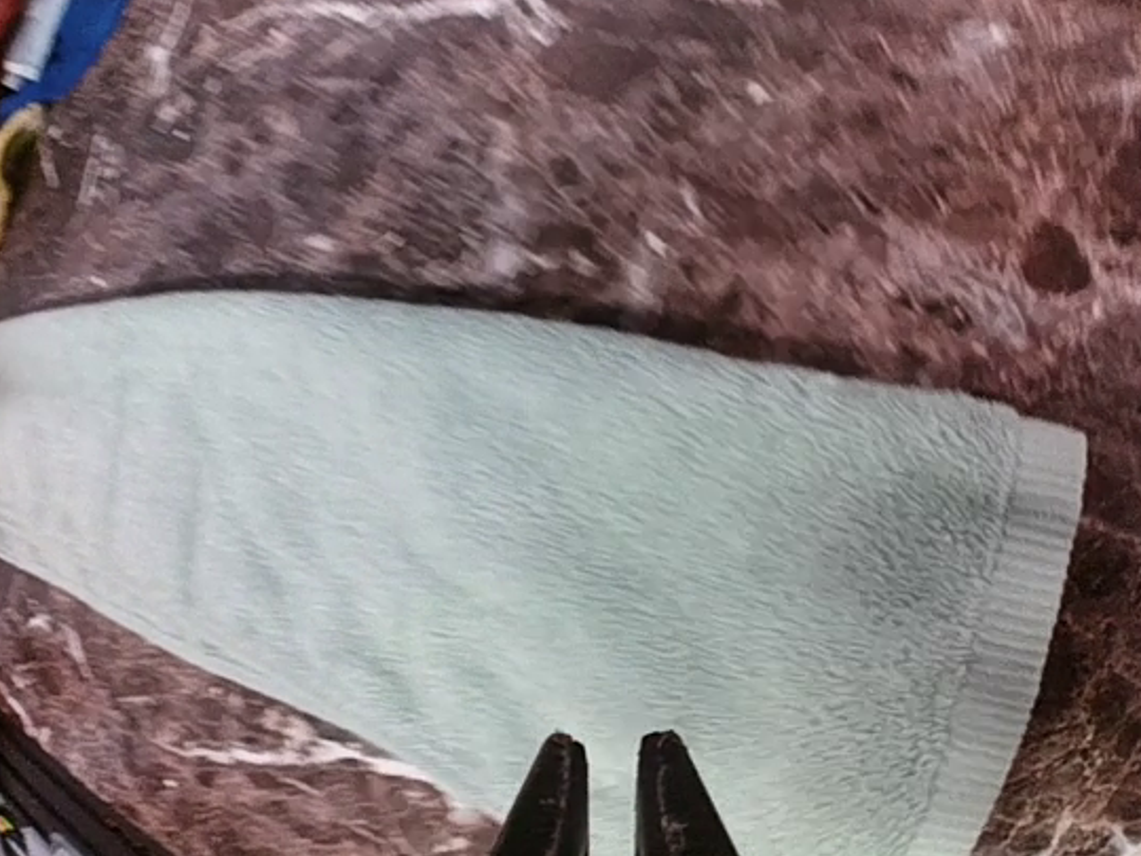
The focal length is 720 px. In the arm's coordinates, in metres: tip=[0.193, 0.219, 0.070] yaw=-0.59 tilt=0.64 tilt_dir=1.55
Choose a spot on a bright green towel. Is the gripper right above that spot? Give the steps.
Bright green towel: at (465, 533)
Spot straight below the gripper: (713, 657)
Error right in the image: about -0.064 m
Error up in the image: about 0.024 m
Image right, in the arm's axes = (cos(yaw), sin(yaw)) = (cos(-0.59), sin(-0.59)) = (0.831, -0.556)
Image up, in the arm's axes = (-sin(yaw), cos(yaw)) = (0.556, 0.831)
Move = error right * image right + error up * image up = -0.064 * (0.831, -0.556) + 0.024 * (0.556, 0.831) = (-0.040, 0.056) m
New position = tip + move = (0.193, 0.219) + (-0.040, 0.056) = (0.153, 0.275) m
Length of the move = sqrt((-0.040)^2 + 0.056^2) = 0.069 m
Lined up (within 0.02 m)? 0.069 >= 0.02, so no
